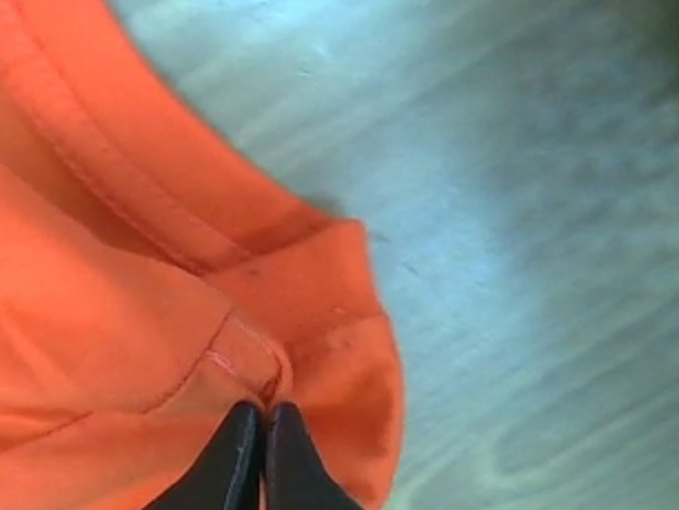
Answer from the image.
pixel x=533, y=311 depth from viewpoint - 0.21 m
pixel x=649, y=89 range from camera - 0.20 m
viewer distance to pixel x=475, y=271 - 0.20 m
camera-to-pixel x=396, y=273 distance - 0.20 m
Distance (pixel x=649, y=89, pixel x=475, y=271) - 0.06 m
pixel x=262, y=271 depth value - 0.19 m
